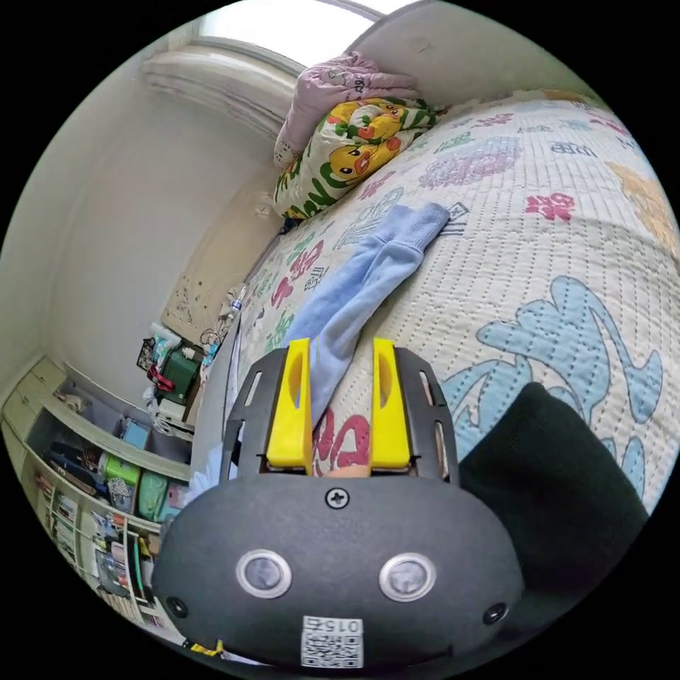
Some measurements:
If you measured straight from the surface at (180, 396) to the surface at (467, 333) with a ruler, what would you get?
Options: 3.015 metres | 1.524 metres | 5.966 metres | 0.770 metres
3.015 metres
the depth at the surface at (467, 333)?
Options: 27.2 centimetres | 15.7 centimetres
15.7 centimetres
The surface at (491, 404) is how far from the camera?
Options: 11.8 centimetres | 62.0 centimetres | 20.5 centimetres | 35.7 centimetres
11.8 centimetres
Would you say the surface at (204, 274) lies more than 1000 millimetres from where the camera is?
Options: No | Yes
Yes
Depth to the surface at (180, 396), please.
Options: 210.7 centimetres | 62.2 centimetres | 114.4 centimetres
210.7 centimetres
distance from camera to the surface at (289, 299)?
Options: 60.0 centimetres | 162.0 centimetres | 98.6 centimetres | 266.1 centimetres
60.0 centimetres
